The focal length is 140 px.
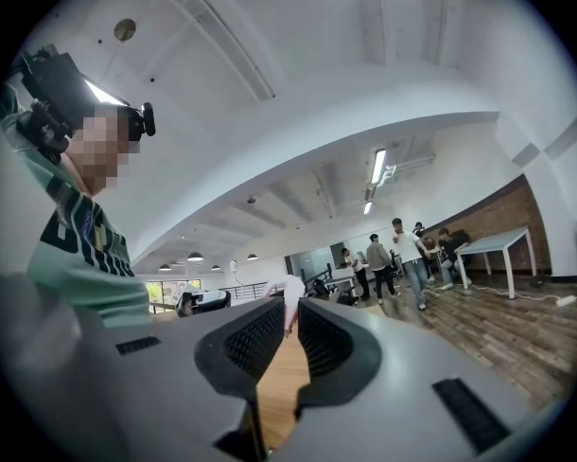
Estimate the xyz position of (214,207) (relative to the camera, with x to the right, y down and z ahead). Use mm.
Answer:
(-918, -285, 1646)

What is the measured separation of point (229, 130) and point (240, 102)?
47.0cm

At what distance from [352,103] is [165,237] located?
10.792ft

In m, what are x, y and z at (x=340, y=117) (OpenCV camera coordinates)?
(0.475, -1.042, 1.058)

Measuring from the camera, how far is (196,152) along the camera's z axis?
2.060 m

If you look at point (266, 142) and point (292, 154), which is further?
point (266, 142)

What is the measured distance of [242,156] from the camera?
4.823 ft

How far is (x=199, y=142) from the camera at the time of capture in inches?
82.35

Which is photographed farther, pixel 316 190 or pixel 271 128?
pixel 316 190

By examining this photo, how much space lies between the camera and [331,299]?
6.041 feet

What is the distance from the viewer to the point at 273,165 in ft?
4.026

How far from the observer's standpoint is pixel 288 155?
1.188 m

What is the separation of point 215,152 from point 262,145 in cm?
89.1

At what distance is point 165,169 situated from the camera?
2439 millimetres

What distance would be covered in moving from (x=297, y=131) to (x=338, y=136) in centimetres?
42.7

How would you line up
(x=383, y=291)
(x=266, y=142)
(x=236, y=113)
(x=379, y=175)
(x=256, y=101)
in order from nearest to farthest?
(x=266, y=142) → (x=256, y=101) → (x=236, y=113) → (x=379, y=175) → (x=383, y=291)

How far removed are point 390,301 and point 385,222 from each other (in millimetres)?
3332

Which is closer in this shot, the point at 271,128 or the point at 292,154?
the point at 292,154

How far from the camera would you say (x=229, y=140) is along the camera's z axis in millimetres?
1677

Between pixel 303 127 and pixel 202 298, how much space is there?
152.2cm

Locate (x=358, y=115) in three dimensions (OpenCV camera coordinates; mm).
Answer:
(620, -1050, 994)

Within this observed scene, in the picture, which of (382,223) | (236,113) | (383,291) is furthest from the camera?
(382,223)

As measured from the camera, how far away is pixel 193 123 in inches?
69.20
